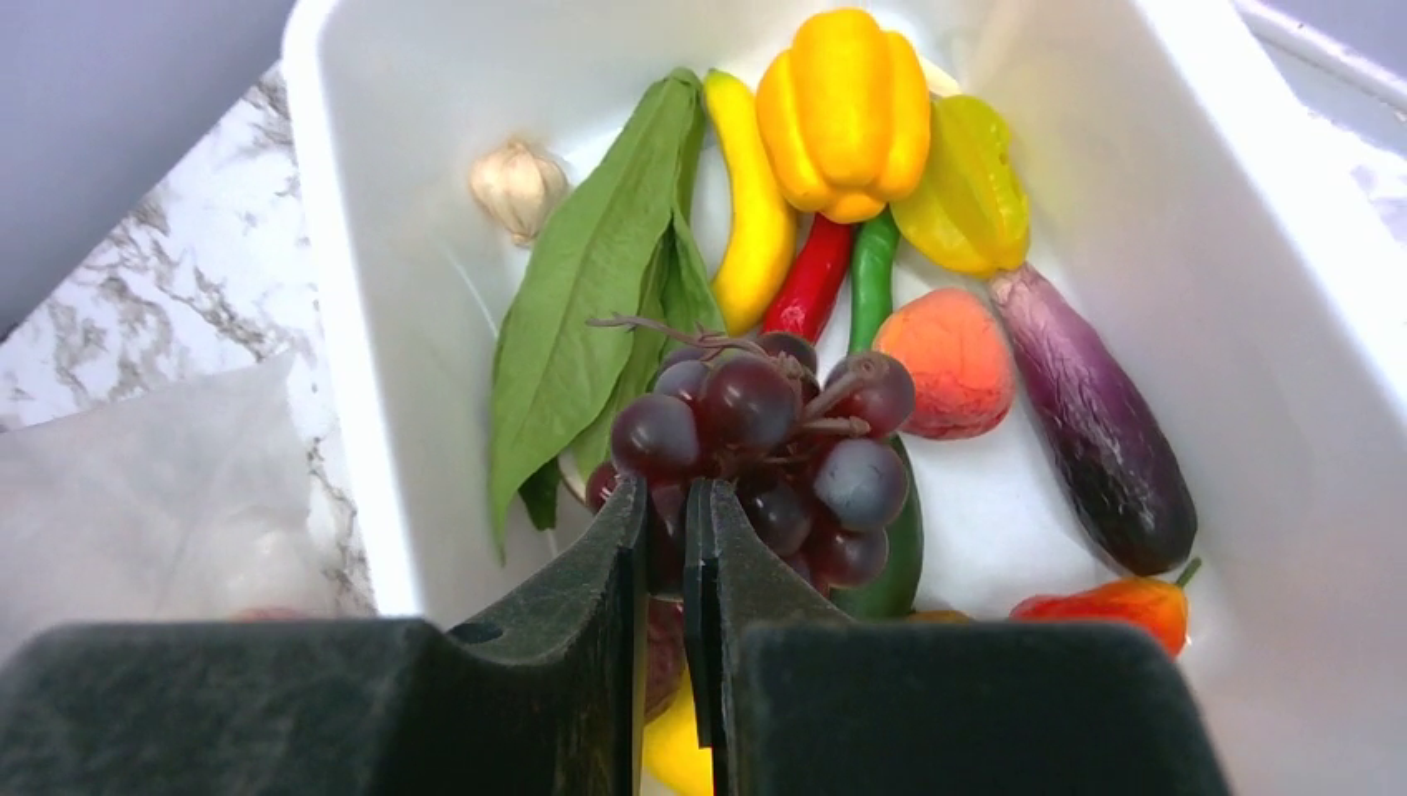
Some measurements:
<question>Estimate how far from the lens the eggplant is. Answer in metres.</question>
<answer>About 0.294 metres</answer>
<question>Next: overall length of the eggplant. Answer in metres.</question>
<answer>About 0.143 metres</answer>
